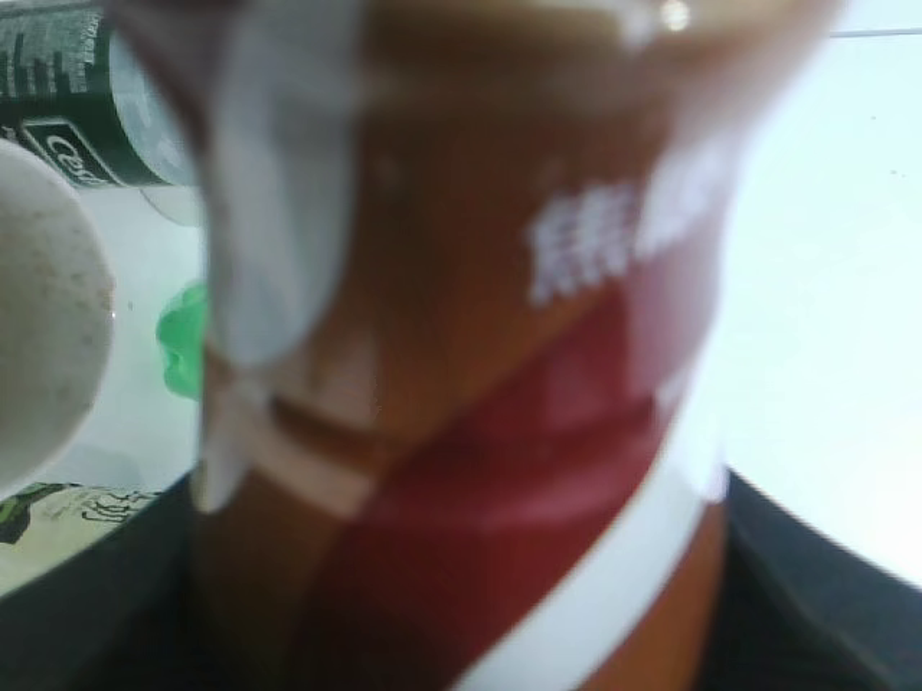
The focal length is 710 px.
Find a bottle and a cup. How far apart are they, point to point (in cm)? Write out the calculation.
Bottle: pixel (81, 104), depth ≈ 18.9 cm
Cup: pixel (55, 277), depth ≈ 17.8 cm
Difference across the image ≈ 4.7 cm
Depth difference = 18.9 - 17.8 = 1.1 cm
Distance = sqrt(difference across the image^2 + depth difference^2) = sqrt(4.7^2 + 1.1^2) = 4.8 cm
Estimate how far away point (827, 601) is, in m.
0.07
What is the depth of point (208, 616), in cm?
7.4
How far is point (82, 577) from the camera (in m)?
0.07
